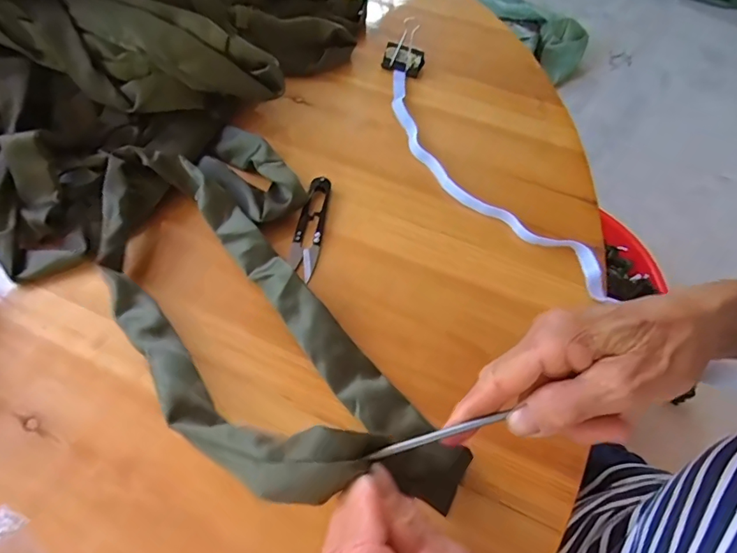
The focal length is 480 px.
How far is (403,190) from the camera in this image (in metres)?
0.426

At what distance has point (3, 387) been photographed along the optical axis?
32.3 cm

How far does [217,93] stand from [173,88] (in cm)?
3.8

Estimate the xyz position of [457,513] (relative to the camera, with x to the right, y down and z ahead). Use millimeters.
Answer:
(53, 142, 287)

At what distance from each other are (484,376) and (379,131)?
308 mm

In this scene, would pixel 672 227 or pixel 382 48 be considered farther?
pixel 672 227

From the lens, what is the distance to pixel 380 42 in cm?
54.6

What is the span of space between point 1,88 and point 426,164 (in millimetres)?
375

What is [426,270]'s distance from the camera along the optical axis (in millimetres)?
380

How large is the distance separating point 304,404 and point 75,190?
0.866ft

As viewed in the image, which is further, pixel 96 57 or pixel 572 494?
pixel 96 57

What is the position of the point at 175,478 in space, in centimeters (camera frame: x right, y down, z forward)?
(-11.9, 12.4, 29.4)

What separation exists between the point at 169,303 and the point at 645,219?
5.699ft

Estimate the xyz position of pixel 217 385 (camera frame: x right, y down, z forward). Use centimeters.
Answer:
(-10.4, 7.5, 32.8)

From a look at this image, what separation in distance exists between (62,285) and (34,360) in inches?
2.39

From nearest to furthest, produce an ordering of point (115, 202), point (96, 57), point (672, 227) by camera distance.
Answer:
point (115, 202) < point (96, 57) < point (672, 227)

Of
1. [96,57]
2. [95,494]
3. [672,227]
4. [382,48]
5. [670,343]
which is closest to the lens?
[670,343]

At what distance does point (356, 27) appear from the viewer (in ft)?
1.796

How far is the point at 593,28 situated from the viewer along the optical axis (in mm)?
1740

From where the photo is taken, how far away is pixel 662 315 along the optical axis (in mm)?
221

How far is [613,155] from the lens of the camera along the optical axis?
5.525 feet

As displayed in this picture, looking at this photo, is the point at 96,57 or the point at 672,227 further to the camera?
the point at 672,227

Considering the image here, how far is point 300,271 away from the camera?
377 mm
